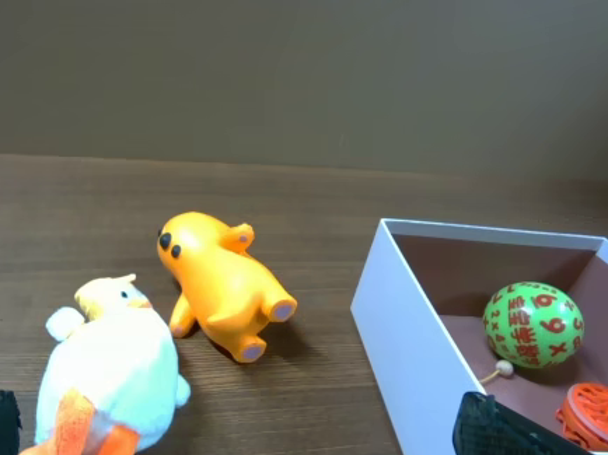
From the camera's view, would pushing the orange toy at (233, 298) on its left side make it slide toward the green ball? Answer: yes
If the gripper needs to reach the green ball, does it go right or left from the camera's viewpoint? Answer: right
